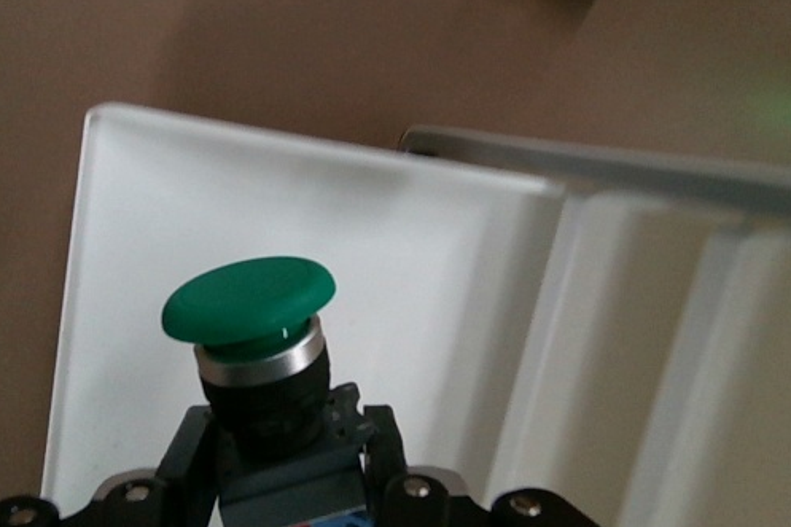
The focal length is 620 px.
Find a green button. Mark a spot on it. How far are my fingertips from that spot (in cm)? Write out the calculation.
Where the fingertips would meet: pixel (289, 437), depth: about 16.4 cm
Green button: pixel (247, 309), depth: about 12.7 cm
Ahead = object depth - fingertip depth = 12.7 - 16.4 = -3.7 cm
Right of the fingertips: about -0.6 cm
Down from the fingertips: about -4.0 cm
Total distance = sqrt(ahead^2 + right^2 + down^2) = sqrt((-3.7)^2 + (-0.6)^2 + (-4.0)^2) = 5.5 cm
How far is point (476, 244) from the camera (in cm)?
32.0
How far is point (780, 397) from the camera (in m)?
0.227
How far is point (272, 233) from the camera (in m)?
0.286
